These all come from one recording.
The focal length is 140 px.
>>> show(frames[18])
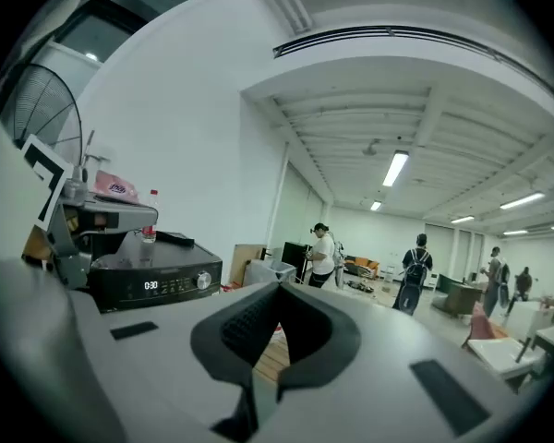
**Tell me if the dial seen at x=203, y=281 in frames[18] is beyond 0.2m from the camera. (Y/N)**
Y.

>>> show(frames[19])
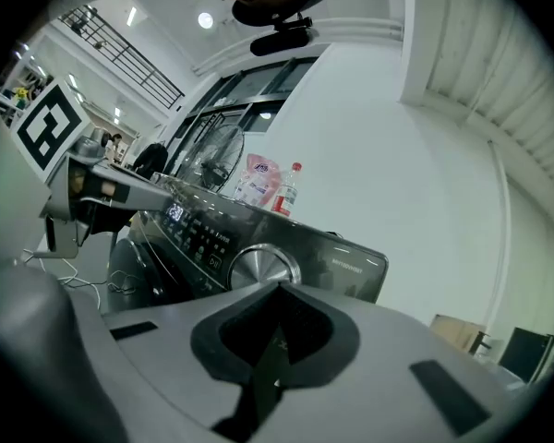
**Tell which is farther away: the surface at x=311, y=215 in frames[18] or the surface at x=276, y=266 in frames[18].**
The surface at x=311, y=215 in frames[18].

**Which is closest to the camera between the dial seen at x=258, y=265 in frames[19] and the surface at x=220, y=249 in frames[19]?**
The dial seen at x=258, y=265 in frames[19] is nearer.

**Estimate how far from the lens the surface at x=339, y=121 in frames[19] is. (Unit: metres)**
Around 0.95m.

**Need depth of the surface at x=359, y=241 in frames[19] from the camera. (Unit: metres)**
Close to 0.75m.

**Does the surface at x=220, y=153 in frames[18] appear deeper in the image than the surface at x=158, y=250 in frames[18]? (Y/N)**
Y.

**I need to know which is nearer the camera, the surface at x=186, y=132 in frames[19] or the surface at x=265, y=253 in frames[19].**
The surface at x=265, y=253 in frames[19], by the look of it.

